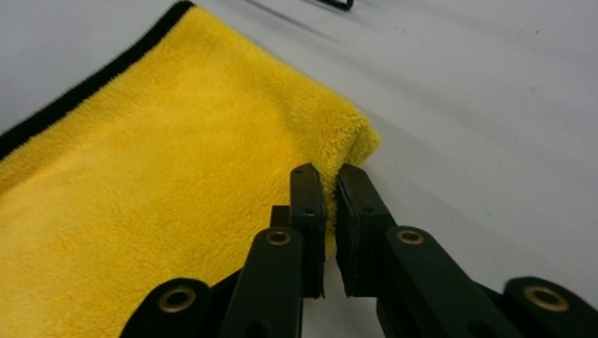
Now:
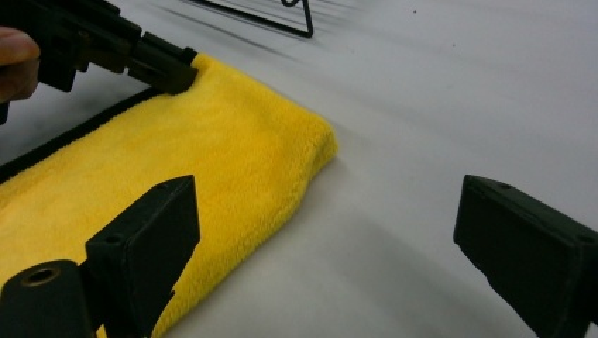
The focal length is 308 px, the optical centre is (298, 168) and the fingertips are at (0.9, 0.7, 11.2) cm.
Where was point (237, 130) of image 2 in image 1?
[258, 129]
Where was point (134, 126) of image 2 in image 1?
[122, 117]
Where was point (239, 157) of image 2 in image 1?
[263, 169]
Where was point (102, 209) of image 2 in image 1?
[81, 227]
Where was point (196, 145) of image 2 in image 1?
[206, 149]
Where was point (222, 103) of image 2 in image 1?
[237, 93]
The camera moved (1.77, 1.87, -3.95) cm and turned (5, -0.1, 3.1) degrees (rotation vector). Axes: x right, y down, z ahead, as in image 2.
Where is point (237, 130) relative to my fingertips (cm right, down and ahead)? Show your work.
In image 1: (258, 129)
Lens distortion: small
Without the rotation = (258, 129) rotated by (-5, 0.1, -3.1) degrees = (258, 158)
Disparity in y = 158 - 130 = 28 px
Pixels from centre = 158 - 168 = -10 px
Depth = (focal length * move down - pixels from centre * move ahead) / disparity = (308 * 1.87 - (-10) * (-3.95)) / 28 = (575.96 - 39.5) / 28 = 536.46 / 28 = 19.2 cm
Right of the camera = (x - centre x) * depth / focal length = (237 - 298) * 19.2 / 308 = -3.8 cm
Down from the camera = (y - centre y) * depth / focal length = (130 - 168) * 19.2 / 308 = -2.4 cm
Offset = (right, down, depth) - fingertips = (-3.8, -2.4, 19.2) - (0.9, 0.7, 11.2) = (-4.7, -3.1, 8.0) cm
Is that point where the fingertips would close? no
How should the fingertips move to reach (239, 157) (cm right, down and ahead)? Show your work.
In image 1: (263, 169)
Lens distortion: small
Without the rotation = (263, 169) rotated by (-5, 0.1, -3.1) degrees = (264, 198)
Disparity in y = 198 - 157 = 41 px
Pixels from centre = 198 - 168 = 30 px
Depth = (focal length * move down - pixels from centre * move ahead) / disparity = (308 * 1.87 - 30 * (-3.95)) / 41 = (575.96 - (-118.5)) / 41 = 694.46 / 41 = 16.9 cm
Right of the camera = (x - centre x) * depth / focal length = (239 - 298) * 16.9 / 308 = -3.2 cm
Down from the camera = (y - centre y) * depth / focal length = (157 - 168) * 16.9 / 308 = -0.6 cm
Offset = (right, down, depth) - fingertips = (-3.2, -0.6, 16.9) - (0.9, 0.7, 11.2) = (-4.1, -1.3, 5.7) cm
Is that point where the fingertips would close? no
